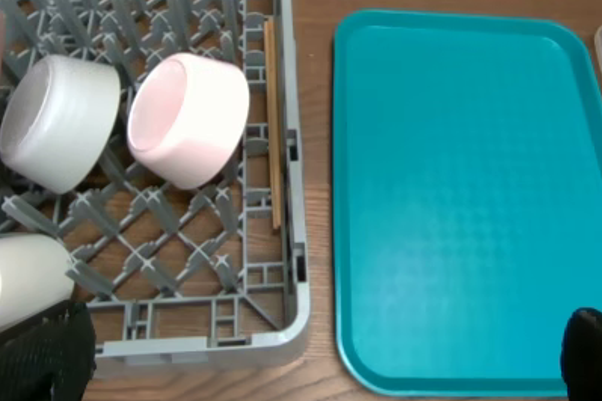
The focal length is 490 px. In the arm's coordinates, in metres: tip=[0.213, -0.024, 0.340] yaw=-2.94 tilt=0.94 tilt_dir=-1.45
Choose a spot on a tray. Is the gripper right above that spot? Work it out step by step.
Tray: at (488, 232)
Spot straight below the gripper: (281, 386)
Error right in the image: about 0.193 m
Error up in the image: about 0.139 m
Image right, in the arm's axes = (cos(yaw), sin(yaw)) = (cos(-2.94), sin(-2.94)) = (-0.980, -0.200)
Image up, in the arm's axes = (-sin(yaw), cos(yaw)) = (0.200, -0.980)
Move = error right * image right + error up * image up = 0.193 * (-0.980, -0.200) + 0.139 * (0.200, -0.980) = (-0.161, -0.175) m
Target = tip + move = (0.213, -0.024) + (-0.161, -0.175) = (0.052, -0.199) m
Length of the move = sqrt((-0.161)^2 + (-0.175)^2) = 0.238 m
Lined up (within 0.02 m)? 0.238 >= 0.02, so no
